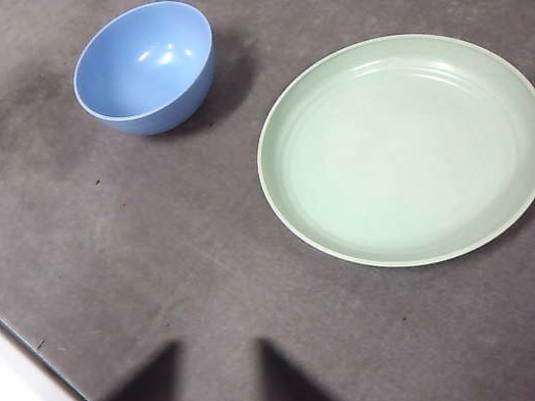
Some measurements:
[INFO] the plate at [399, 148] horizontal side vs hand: right
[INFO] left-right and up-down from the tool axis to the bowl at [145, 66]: left: 0.072 metres, then up: 0.070 metres
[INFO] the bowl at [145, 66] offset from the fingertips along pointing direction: 0.396 metres
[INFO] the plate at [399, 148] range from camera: 0.359 metres
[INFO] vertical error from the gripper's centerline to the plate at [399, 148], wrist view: up: 0.011 metres
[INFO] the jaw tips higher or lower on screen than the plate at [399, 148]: lower
